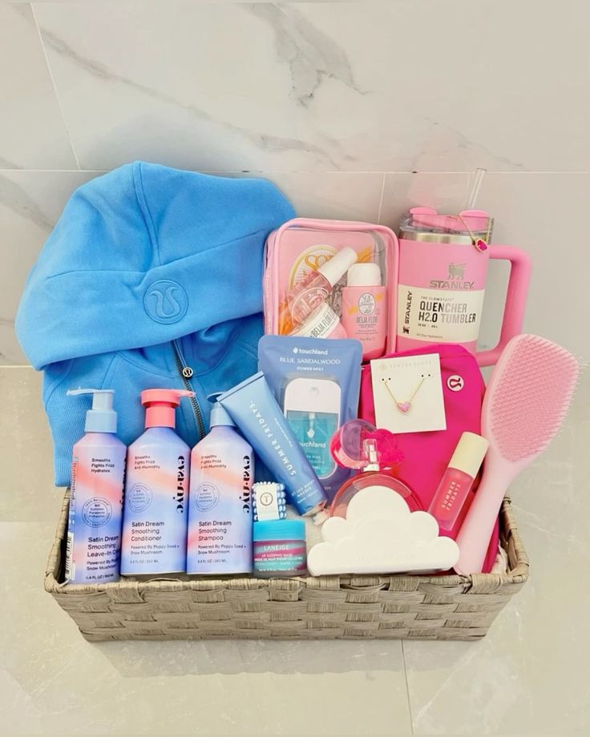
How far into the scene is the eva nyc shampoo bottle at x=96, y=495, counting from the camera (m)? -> 0.732 m
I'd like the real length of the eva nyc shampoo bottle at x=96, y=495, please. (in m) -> 0.160 m
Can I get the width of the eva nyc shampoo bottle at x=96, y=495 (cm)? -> 4.3 cm
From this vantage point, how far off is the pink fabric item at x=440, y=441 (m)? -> 0.812 m
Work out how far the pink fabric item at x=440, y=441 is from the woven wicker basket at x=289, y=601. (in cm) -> 20.1 cm
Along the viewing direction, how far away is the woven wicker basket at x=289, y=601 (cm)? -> 74.0 cm
